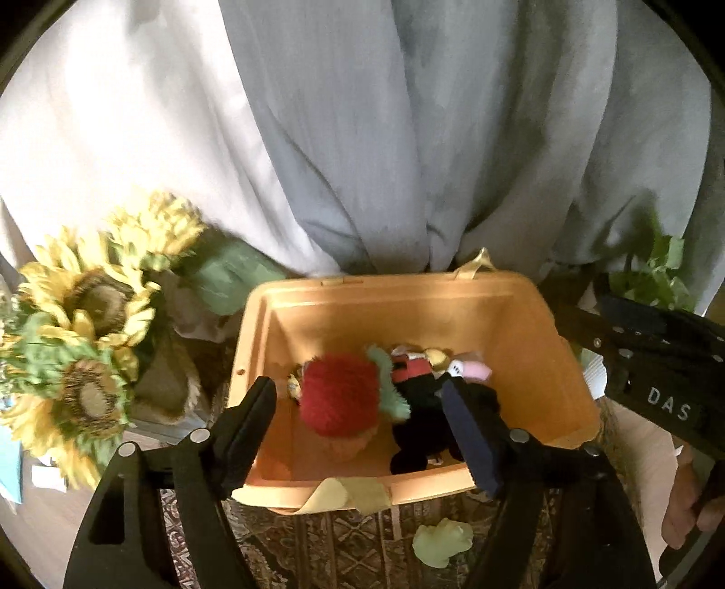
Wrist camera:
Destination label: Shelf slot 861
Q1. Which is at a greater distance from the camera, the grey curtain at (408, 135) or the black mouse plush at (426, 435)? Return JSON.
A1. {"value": "black mouse plush"}

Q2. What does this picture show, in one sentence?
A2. A black gripper reaches toward an orange bin holding several soft toys, with curtains behind it and sunflowers to the left.

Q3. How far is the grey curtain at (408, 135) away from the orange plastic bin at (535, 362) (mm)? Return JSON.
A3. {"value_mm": 241}

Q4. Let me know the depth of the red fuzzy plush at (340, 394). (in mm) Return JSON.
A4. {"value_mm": 210}

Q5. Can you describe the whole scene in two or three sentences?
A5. An orange bin with a few colourful soft toys inside sits on a patterned cloth, and a small pale green item lies in front of it. Yellow sunflowers stand on the left, some green leaves are on the right, and white and grey curtains hang behind. Black gripper fingers come in from the bottom, and part of a hand is visible at the right edge.

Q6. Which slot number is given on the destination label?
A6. Slot 861

